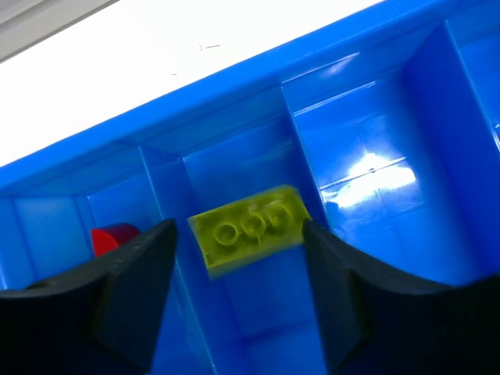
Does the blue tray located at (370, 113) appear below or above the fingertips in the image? above
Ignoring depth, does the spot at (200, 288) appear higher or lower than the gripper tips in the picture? lower
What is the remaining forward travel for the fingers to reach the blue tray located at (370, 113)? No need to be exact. 83 millimeters
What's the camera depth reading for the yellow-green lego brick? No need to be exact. 154 millimeters
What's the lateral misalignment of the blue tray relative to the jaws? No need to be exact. 84 millimeters to the right
